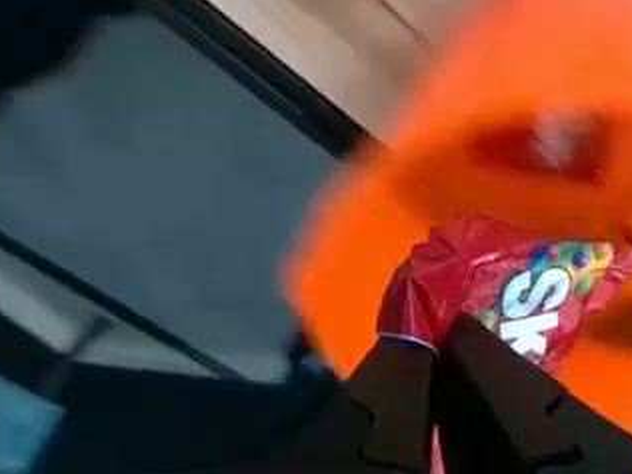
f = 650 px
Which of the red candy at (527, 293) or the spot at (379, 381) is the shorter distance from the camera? The spot at (379, 381).
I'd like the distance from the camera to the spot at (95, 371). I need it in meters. 2.082 meters.
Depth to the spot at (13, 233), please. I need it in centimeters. 172.6 centimeters.
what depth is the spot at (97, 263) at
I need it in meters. 1.705 meters.
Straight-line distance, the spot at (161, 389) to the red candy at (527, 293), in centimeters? 196.3 centimeters.
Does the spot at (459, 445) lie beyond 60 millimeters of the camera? Yes.
